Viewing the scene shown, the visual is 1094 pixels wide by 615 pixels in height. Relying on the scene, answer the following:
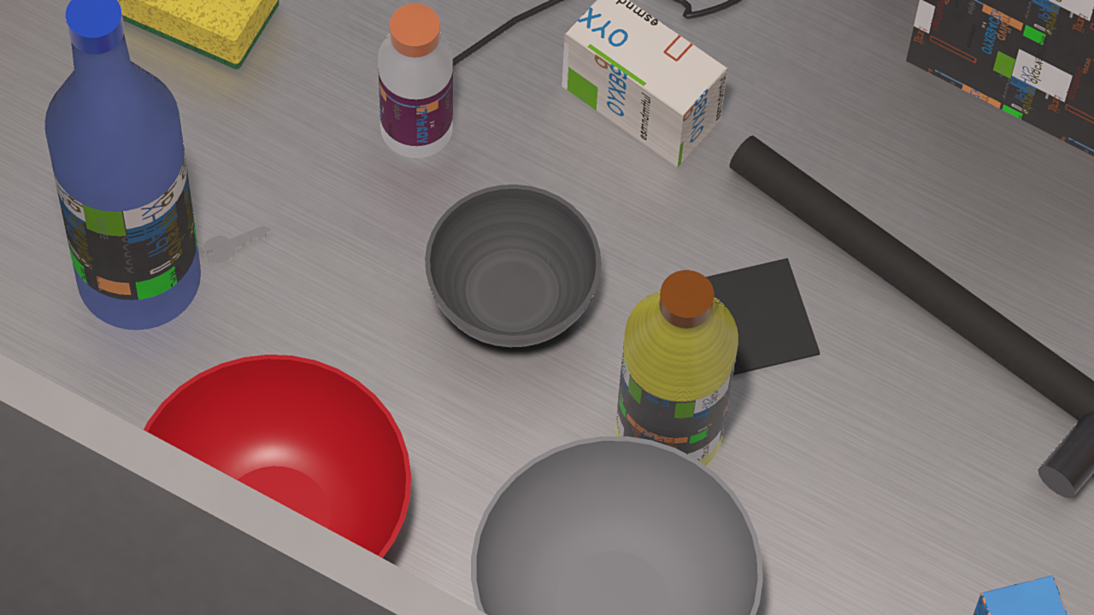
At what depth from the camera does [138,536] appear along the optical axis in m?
1.64

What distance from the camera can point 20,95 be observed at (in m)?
2.17

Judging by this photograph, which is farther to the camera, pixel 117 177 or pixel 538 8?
pixel 538 8

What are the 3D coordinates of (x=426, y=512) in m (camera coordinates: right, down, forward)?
(-0.072, 0.122, 2.048)

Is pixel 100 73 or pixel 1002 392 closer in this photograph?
pixel 100 73

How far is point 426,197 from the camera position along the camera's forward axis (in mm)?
2145

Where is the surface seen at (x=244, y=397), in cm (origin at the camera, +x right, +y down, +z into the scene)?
(-17.9, 5.3, 204.6)

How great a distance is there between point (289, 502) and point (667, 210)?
304mm

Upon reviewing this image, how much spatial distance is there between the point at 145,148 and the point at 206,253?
200 millimetres

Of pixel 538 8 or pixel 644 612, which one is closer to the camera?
pixel 644 612

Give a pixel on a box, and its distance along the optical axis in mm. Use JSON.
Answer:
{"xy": [644, 78], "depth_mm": 2113}

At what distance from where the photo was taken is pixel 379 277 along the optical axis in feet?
6.95

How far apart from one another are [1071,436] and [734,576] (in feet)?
0.74

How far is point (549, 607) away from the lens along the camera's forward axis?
2017 mm

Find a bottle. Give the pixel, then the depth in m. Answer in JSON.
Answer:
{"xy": [121, 178], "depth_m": 1.933}

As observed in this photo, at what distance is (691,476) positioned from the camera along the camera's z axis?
2.01 m

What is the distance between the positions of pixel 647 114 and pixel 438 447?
0.25 m

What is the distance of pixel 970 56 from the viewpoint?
2154 mm

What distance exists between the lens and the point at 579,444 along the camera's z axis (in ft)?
6.59
